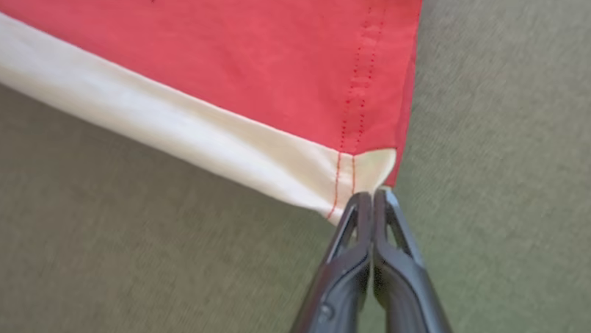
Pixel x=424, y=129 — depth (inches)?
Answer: 6.2 inches
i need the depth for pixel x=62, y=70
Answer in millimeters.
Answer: 155 millimeters
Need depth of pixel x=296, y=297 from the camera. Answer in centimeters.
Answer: 15.5 centimeters
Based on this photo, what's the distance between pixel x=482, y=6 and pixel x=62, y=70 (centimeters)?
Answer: 19.0 centimeters
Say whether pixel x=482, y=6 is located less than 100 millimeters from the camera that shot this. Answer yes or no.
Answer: No
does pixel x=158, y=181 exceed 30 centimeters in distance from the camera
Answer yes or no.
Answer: No
